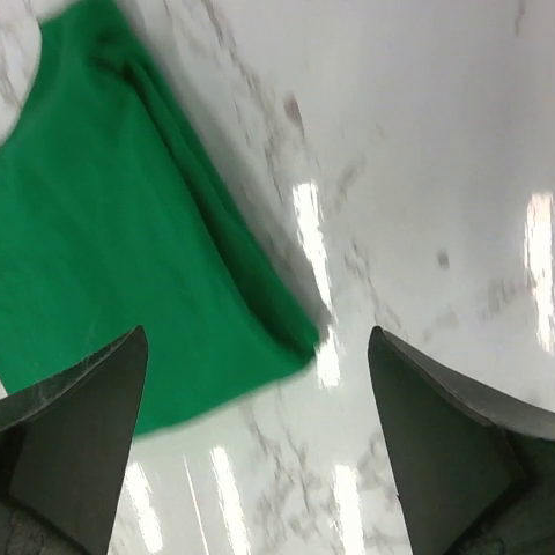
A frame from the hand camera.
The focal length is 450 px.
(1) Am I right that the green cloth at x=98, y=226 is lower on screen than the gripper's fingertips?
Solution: no
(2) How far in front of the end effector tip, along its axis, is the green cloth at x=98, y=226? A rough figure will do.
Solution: ~4 in
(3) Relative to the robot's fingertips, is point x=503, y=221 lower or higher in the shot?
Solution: higher
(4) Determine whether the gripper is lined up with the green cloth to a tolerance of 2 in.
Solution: no
